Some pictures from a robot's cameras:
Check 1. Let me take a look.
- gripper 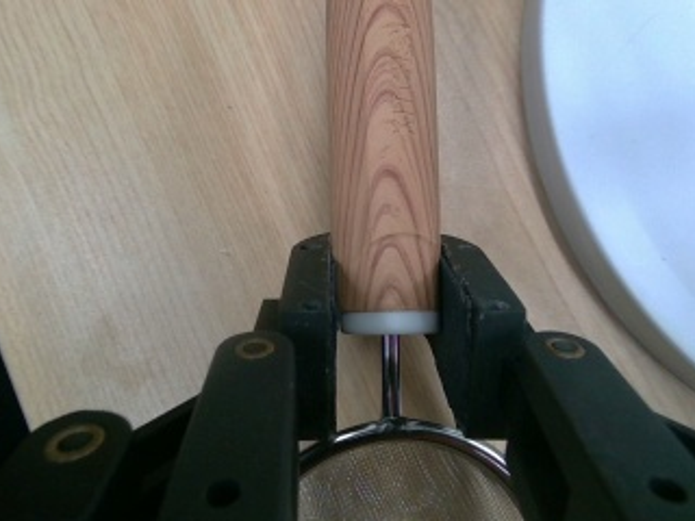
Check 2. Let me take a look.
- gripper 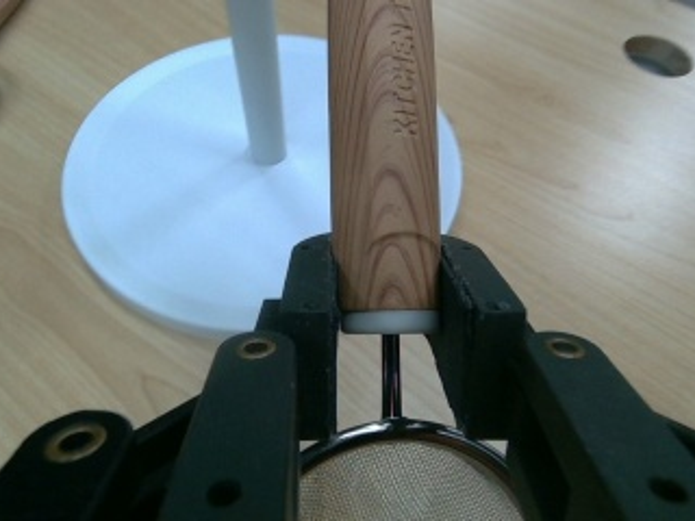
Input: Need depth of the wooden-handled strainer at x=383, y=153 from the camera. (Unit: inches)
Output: 4
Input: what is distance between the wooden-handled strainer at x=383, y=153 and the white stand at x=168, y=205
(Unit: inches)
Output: 7
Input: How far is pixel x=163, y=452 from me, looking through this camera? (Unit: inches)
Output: 3
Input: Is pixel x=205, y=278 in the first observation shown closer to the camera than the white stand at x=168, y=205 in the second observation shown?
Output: Yes.
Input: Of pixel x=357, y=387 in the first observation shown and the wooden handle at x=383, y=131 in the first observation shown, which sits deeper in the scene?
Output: pixel x=357, y=387 in the first observation shown
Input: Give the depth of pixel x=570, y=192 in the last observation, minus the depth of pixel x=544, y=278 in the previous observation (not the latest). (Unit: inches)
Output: 6
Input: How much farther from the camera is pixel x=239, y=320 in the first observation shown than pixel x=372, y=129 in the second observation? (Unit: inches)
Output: 1
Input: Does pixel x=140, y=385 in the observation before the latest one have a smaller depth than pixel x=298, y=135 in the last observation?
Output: Yes.
